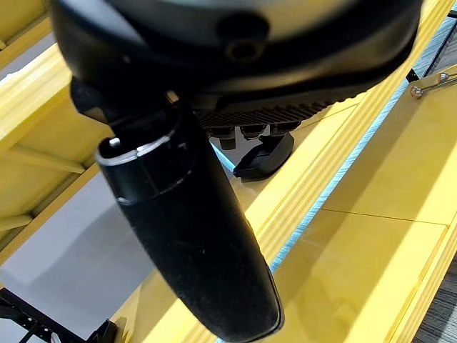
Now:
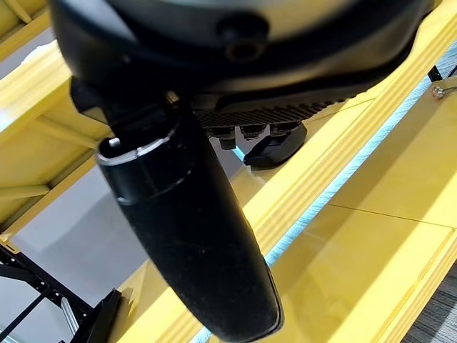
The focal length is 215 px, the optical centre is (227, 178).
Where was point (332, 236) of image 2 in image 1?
[329, 242]
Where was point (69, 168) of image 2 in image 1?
[52, 194]
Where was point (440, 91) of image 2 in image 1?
[418, 90]
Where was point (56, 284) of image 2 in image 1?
[45, 319]
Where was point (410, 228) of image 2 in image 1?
[406, 227]
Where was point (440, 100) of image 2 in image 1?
[419, 99]
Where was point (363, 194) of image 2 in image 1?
[354, 197]
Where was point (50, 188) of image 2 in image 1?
[32, 217]
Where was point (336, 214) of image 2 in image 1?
[331, 218]
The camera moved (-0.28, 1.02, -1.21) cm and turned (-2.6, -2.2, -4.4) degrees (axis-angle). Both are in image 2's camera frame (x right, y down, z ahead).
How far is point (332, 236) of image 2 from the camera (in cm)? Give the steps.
Match in image 1: (329, 242)
Lens distortion: small
Without the rotation = (329, 242) rotated by (2.6, 2.2, 4.4) degrees = (333, 241)
Parallax in y = 241 − 236 = 5 px, too small to triangulate
Depth by eye ≈ 70.1 cm
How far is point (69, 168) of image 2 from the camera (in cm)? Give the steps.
Match in image 1: (52, 194)
Lens distortion: small
Without the rotation = (52, 194) rotated by (2.6, 2.2, 4.4) degrees = (65, 171)
Parallax in x = 65 − 69 = -4 px, too small to triangulate
Depth by eye ≈ 65.2 cm
